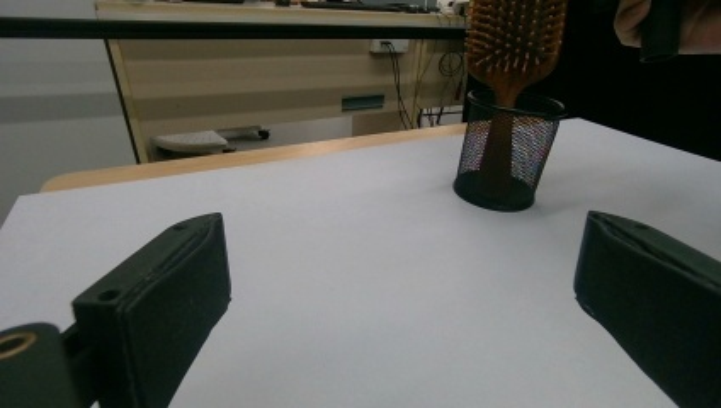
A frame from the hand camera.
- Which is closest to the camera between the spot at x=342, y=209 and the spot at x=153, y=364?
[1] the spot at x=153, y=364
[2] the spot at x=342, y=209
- [1]
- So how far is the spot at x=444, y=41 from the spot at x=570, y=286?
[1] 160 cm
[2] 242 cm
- [1]
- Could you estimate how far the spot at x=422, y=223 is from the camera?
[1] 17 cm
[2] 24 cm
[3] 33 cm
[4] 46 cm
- [3]
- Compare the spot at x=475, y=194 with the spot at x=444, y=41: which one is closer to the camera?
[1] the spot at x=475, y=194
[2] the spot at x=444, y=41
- [1]
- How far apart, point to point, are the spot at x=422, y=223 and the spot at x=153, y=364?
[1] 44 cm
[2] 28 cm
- [2]
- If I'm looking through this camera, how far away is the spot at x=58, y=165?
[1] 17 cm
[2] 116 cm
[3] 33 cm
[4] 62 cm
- [2]
